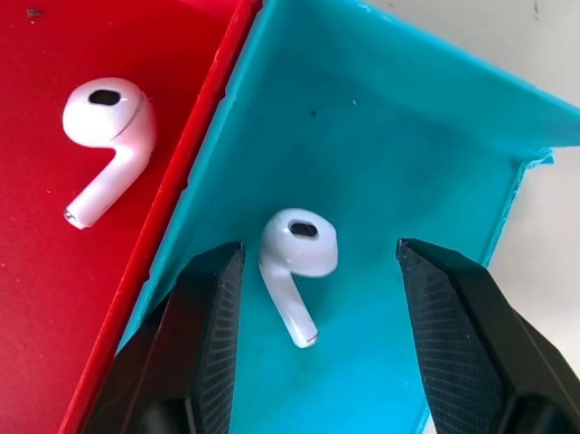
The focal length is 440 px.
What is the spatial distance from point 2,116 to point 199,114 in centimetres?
6.1

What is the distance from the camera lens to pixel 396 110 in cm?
12.8

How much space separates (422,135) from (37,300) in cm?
11.4

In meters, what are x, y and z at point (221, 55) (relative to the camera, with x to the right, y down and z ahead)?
(-0.014, -0.033, 0.089)

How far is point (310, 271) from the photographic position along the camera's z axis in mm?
110

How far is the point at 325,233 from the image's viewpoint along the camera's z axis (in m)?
0.110

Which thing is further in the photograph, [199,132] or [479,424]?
[199,132]

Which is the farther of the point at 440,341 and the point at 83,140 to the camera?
the point at 83,140

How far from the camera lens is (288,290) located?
0.110 metres

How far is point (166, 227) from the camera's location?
87mm

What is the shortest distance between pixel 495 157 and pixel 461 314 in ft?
0.261

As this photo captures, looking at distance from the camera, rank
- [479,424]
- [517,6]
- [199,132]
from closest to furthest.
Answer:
[479,424]
[199,132]
[517,6]

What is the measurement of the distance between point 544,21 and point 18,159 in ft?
0.525

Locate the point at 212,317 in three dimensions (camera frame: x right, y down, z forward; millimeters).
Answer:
(-12, 15, 68)

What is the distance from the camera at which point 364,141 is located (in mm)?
126

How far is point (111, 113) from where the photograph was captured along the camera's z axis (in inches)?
4.20

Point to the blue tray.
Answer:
(395,175)

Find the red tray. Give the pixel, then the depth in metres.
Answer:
(38, 288), 0.113 metres

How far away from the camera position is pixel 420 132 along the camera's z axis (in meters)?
0.129
